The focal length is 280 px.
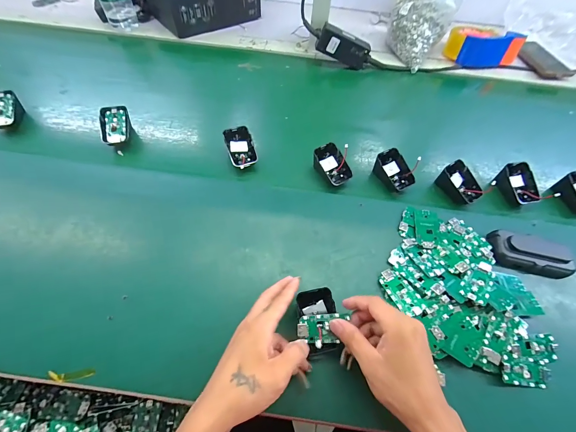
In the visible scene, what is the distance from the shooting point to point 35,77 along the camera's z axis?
57.1 centimetres

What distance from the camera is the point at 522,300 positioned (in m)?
0.363

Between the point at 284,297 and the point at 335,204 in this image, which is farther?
the point at 335,204

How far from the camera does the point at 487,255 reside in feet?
1.298

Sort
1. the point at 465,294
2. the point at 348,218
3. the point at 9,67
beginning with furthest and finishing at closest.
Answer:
the point at 9,67, the point at 348,218, the point at 465,294

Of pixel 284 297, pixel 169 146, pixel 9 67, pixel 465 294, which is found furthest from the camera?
pixel 9 67

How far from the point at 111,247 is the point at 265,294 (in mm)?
223

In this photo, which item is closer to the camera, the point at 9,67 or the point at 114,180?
the point at 114,180

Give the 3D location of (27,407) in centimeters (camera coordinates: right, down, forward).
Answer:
(-34.3, 25.2, 36.9)

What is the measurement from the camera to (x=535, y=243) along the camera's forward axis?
1.311 ft

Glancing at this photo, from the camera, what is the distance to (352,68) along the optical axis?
25.87 inches

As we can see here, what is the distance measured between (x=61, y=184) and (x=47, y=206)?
0.138 feet

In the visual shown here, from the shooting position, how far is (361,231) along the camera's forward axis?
414 millimetres

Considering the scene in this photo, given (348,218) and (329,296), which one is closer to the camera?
(329,296)

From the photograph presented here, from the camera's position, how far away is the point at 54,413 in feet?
1.212

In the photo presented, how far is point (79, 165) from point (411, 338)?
1.742 ft

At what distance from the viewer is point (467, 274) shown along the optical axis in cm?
36.7

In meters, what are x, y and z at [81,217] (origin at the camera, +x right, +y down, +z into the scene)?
(-0.298, 0.003, 0.404)

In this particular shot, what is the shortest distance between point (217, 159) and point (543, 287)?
52.5cm

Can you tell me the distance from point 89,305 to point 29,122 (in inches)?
15.83

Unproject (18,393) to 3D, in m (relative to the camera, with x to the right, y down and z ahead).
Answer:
(-0.364, 0.240, 0.379)

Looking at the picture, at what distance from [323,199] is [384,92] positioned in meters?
0.430

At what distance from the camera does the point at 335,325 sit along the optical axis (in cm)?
31.3
